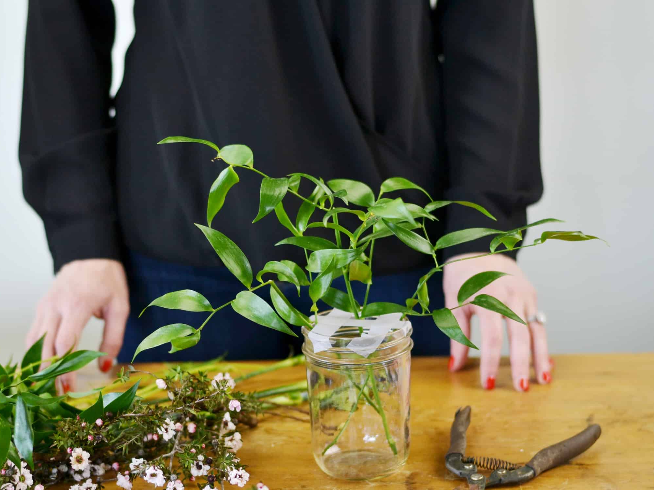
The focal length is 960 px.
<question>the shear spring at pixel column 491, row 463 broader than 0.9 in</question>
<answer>no</answer>
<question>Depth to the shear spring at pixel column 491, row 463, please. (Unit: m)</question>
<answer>0.834 m</answer>
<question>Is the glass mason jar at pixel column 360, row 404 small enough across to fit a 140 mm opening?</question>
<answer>yes</answer>
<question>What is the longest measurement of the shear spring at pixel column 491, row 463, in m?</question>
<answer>0.051 m</answer>
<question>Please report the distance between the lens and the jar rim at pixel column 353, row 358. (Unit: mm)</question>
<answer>795 mm</answer>
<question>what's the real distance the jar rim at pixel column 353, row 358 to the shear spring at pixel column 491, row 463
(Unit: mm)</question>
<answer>161 mm</answer>
